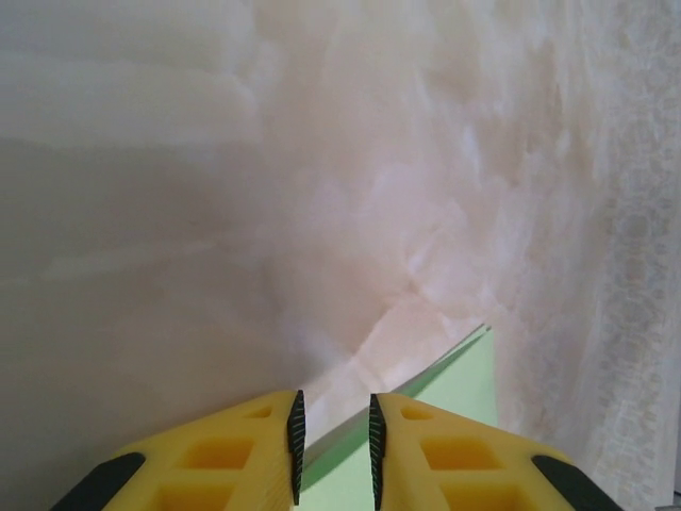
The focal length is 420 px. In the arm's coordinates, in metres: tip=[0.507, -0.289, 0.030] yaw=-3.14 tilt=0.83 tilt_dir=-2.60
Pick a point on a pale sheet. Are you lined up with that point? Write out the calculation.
Pale sheet: at (263, 196)
Spot straight below the gripper: (310, 399)
Gap right in the image ≈ -0.015 m
Gap up in the image ≈ 0.048 m
Image right, in the arm's axes = (cos(yaw), sin(yaw)) = (cos(-3.14), sin(-3.14)) = (-1.000, -0.002)
Image up, in the arm's axes = (-sin(yaw), cos(yaw)) = (0.002, -1.000)
Move = gap right × image right + gap up × image up = -0.015 × (-1.000, -0.002) + 0.048 × (0.002, -1.000) = (0.015, -0.048) m
Target = tip + move = (0.507, -0.289) + (0.015, -0.048) = (0.522, -0.337) m
Length of the move = √(0.015² + (-0.048)²) = 0.050 m
Lined up (within 0.02 m)? 0.050 ≥ 0.02, so no
